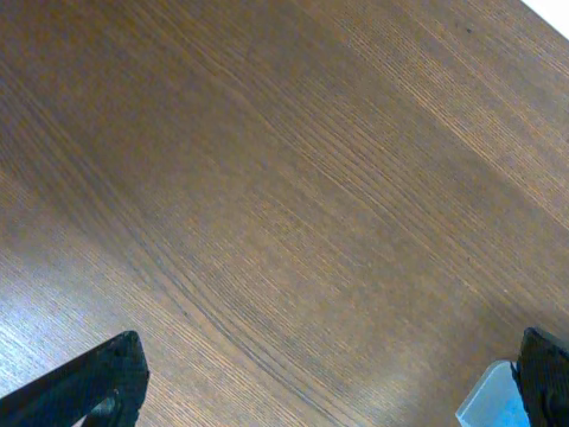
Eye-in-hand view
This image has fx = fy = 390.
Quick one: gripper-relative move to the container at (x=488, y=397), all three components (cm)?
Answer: Right 13.3 cm, then down 21.7 cm, then forward 15.8 cm.
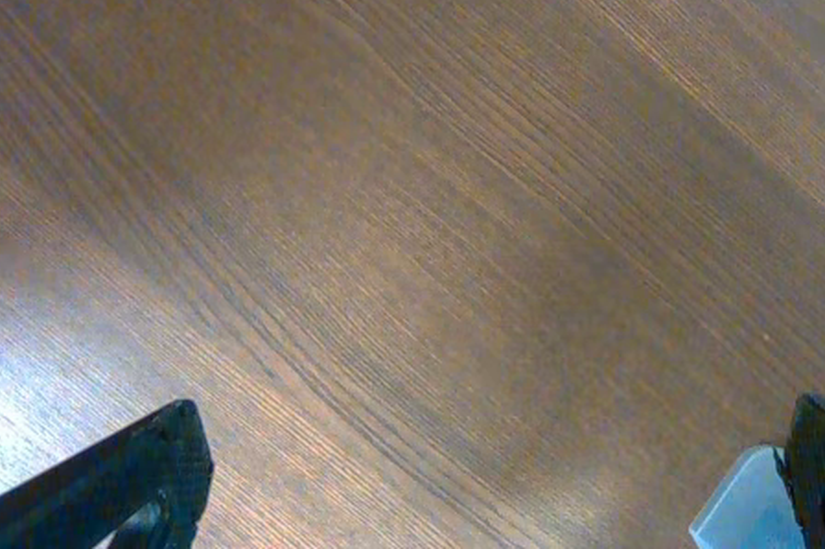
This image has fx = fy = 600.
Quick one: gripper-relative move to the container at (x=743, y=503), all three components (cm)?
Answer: Right 13.4 cm, then down 21.7 cm, then forward 15.7 cm.
